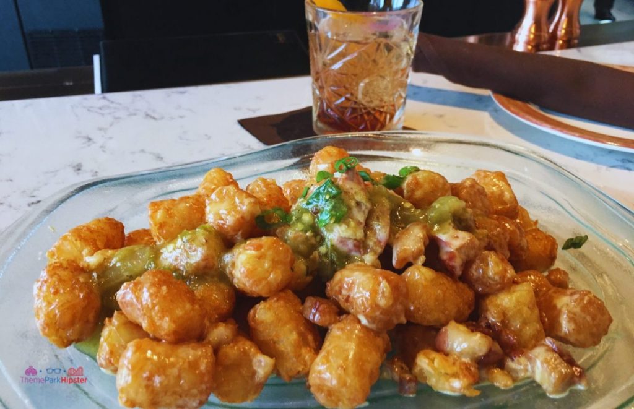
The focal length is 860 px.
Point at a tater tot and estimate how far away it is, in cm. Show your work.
Position in the image: (285, 334)
Edge pixels: (268, 299), (304, 376)
Size in the image = sqrt((304 - 268)**2 + (376 - 299)**2) = 85 px
Real size ~ 3.1 cm
Distance = focal length * real size / size in the image = 860 * 3.1 / 85 = 31.4 cm
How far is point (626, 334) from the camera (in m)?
0.33
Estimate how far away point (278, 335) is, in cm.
30.9
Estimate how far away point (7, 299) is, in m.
0.34
